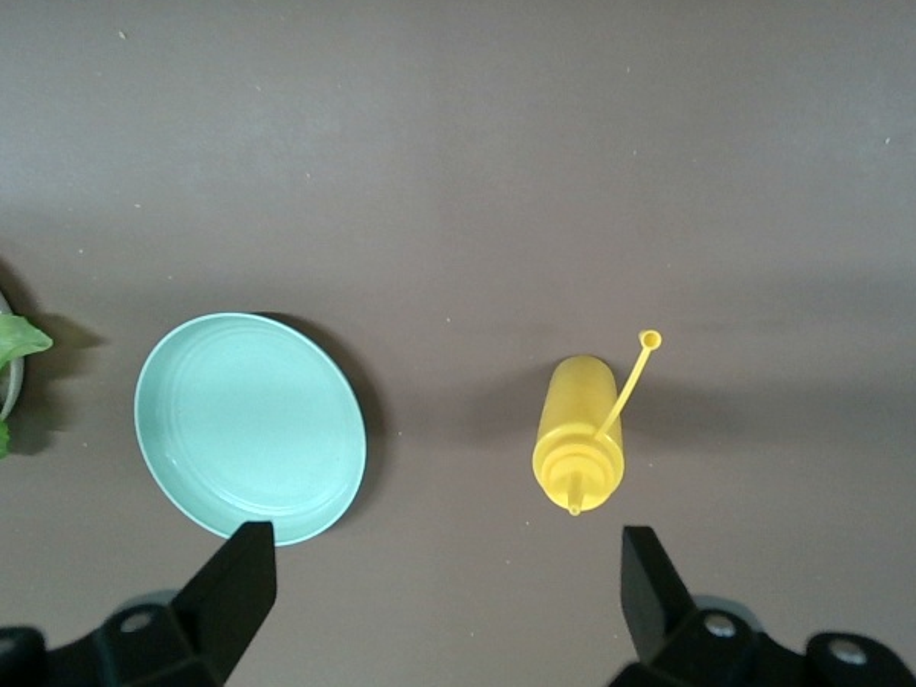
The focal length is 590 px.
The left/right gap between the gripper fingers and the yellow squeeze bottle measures 55 mm to the right.
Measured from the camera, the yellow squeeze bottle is 297 mm away.
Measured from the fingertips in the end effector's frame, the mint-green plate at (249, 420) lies 188 mm to the left, 59 mm down and 323 mm forward.
